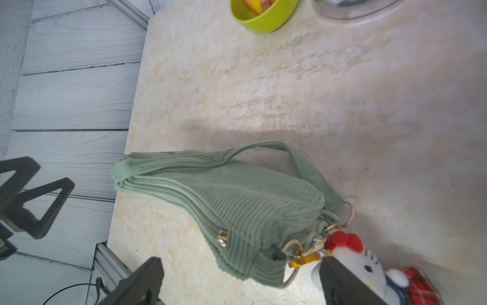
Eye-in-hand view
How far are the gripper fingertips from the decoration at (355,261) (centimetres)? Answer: 11.1 centimeters in a straight line.
